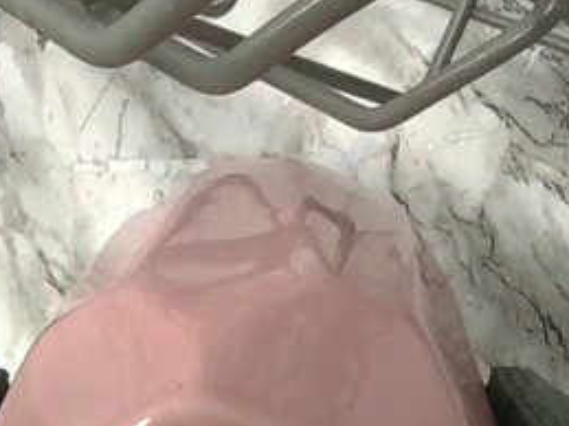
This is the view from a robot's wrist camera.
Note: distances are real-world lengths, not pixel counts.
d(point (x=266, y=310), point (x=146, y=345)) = 1.5 centimeters.
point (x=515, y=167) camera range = 24.8 centimeters.
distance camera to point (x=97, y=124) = 39.0 centimeters.
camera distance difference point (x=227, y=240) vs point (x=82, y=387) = 3.0 centimeters.
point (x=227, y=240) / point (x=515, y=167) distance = 14.0 centimeters.
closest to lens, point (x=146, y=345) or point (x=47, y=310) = Point (x=146, y=345).
